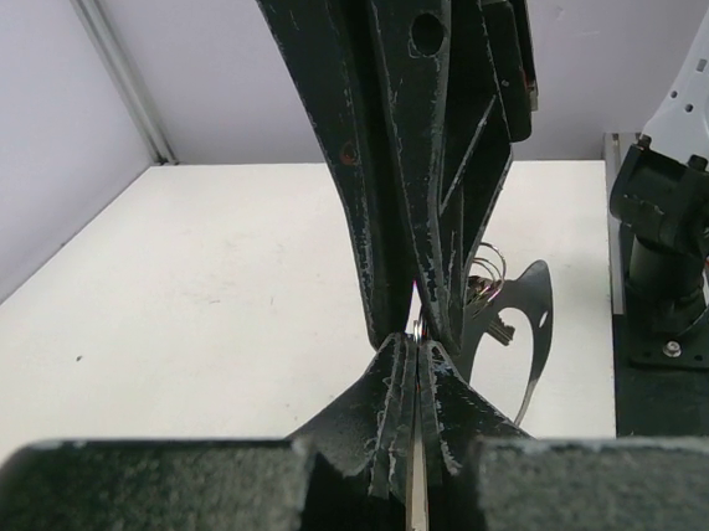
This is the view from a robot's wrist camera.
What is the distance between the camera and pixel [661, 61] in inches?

Looks like 24 inches.

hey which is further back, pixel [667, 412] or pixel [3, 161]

Pixel [3, 161] is further.

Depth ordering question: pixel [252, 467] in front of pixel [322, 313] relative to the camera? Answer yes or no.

Yes.

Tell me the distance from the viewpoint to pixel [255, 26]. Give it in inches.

Approximately 30 inches.

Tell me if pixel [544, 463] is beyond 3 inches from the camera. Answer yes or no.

No.

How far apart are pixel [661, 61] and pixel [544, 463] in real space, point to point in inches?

Close to 29 inches.

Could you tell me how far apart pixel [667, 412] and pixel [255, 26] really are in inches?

My estimate is 27 inches.

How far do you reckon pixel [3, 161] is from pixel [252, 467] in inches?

That's roughly 33 inches.

